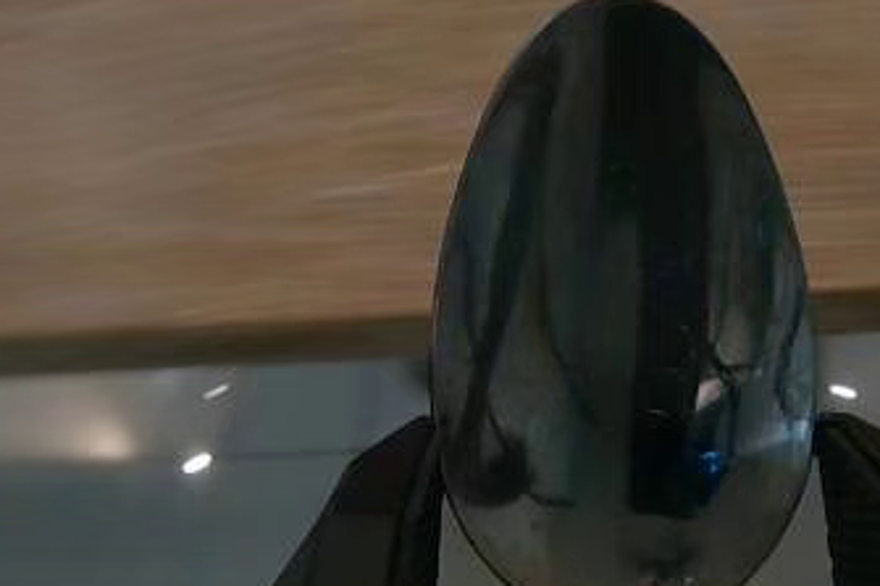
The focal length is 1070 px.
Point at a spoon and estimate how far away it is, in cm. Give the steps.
Position in the image: (623, 327)
Opposite edges: (445, 474), (807, 474)
Span in pixels = 807 - 445 = 362 px
Actual span ~ 3.5 cm
Distance = focal length * actual span / span in pixels = 1070 * 3.5 / 362 = 10.3 cm
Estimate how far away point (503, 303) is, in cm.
10.3
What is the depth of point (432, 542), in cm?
9.8
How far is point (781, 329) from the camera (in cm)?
10.2
